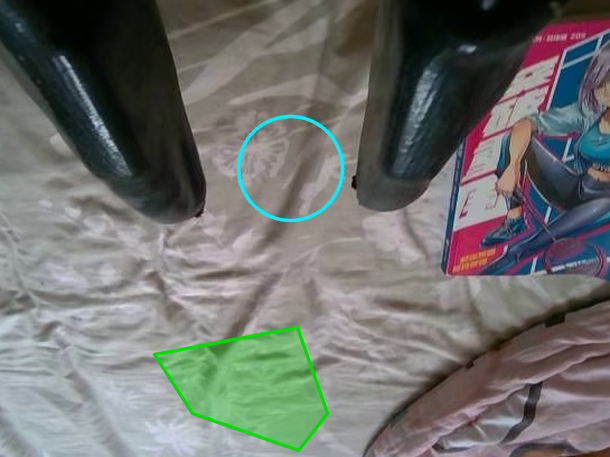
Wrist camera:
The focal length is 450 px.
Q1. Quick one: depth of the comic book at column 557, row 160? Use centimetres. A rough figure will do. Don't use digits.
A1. thirty-one centimetres

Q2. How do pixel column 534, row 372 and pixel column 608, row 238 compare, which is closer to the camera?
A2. pixel column 608, row 238

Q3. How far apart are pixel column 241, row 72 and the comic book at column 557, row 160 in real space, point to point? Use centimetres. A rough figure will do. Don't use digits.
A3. twenty-three centimetres

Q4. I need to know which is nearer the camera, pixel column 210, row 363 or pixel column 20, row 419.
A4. pixel column 210, row 363

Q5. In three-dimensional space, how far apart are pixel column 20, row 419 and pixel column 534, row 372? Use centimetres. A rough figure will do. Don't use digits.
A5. sixty-one centimetres

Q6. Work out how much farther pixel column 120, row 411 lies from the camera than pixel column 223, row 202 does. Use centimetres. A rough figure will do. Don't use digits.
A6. nineteen centimetres

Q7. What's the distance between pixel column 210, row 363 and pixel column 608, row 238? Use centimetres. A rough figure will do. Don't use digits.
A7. thirty-nine centimetres

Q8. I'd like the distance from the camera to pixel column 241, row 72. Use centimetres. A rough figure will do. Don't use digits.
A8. thirty centimetres

